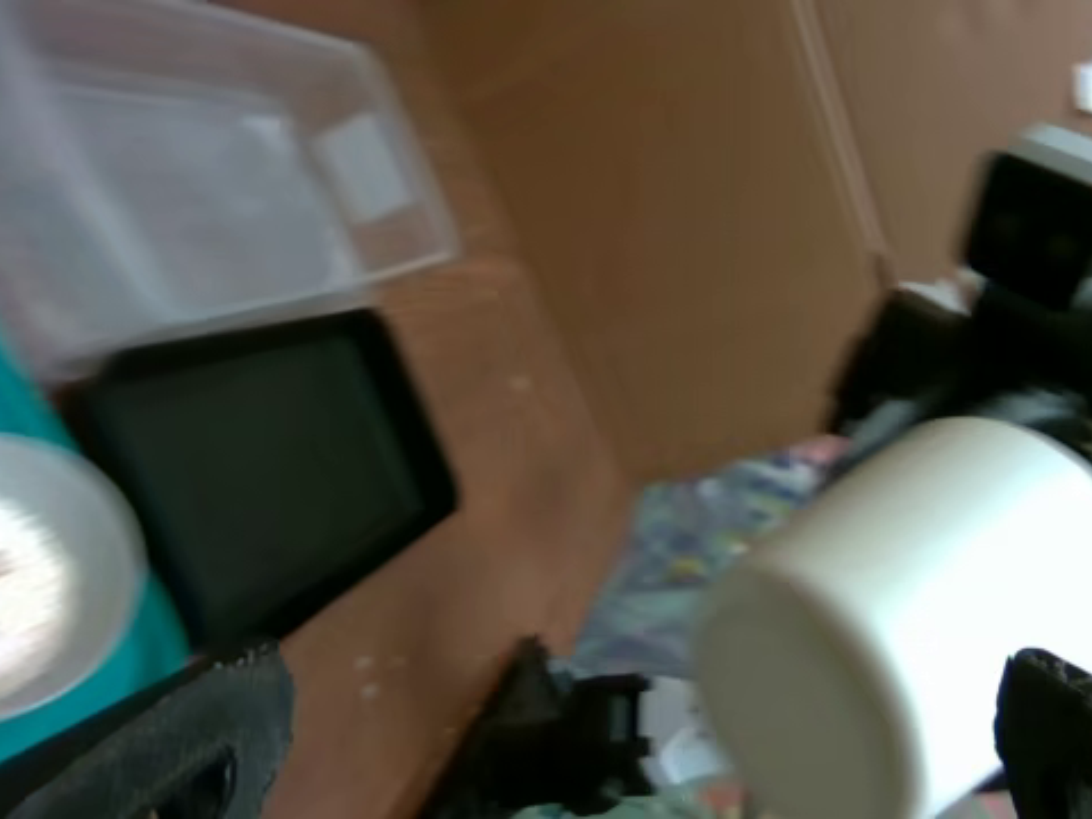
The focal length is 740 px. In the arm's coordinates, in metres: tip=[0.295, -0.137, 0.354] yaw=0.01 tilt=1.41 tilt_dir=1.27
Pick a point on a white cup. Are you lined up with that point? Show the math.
White cup: pixel (965, 556)
Going straight down, the gripper lands: left of the picture
Offset right in the picture ≈ 0.061 m
Offset up in the picture ≈ 0.041 m
Picture right, in the arm's axes = (cos(yaw), sin(yaw)) = (cos(0.01), sin(0.01)) = (1.000, 0.010)
Picture up, in the arm's axes = (-sin(yaw), cos(yaw)) = (-0.010, 1.000)
Move = offset right * picture right + offset up * picture up = 0.061 * (1.000, 0.010) + 0.041 * (-0.010, 1.000) = (0.061, 0.042) m
Target = tip + move = (0.295, -0.137) + (0.061, 0.042) = (0.356, -0.095) m
Length of the move = sqrt(0.061^2 + 0.042^2) = 0.074 m
Lined up (within 0.02 m)? 0.074 >= 0.02, so no
